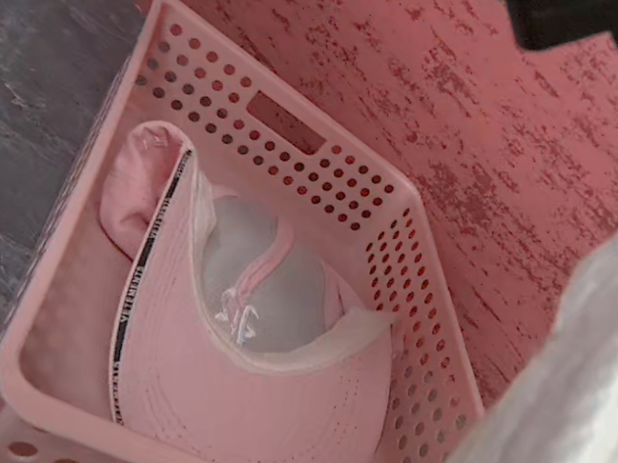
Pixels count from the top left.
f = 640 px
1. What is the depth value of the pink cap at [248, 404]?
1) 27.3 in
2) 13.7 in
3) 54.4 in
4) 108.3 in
2
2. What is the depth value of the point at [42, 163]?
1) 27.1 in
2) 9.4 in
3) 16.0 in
3
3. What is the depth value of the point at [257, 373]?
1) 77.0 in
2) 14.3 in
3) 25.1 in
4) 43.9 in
2
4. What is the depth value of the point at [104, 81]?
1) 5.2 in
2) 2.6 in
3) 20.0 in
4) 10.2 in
3
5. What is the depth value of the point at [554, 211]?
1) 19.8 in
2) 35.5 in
1
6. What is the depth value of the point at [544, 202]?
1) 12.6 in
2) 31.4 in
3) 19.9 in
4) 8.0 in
3
